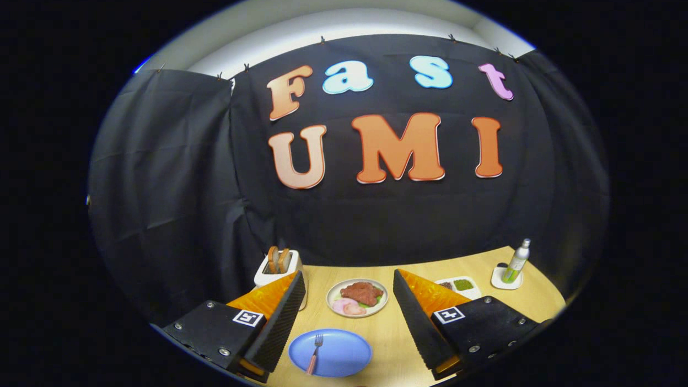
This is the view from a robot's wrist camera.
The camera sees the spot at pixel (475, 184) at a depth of 0.598 meters.
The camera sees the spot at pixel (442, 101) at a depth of 0.557 meters.
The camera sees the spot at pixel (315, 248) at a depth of 0.890 meters.
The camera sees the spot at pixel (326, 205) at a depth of 0.800 meters.
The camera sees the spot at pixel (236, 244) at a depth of 0.830 meters.
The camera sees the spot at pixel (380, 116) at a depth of 0.643 meters.
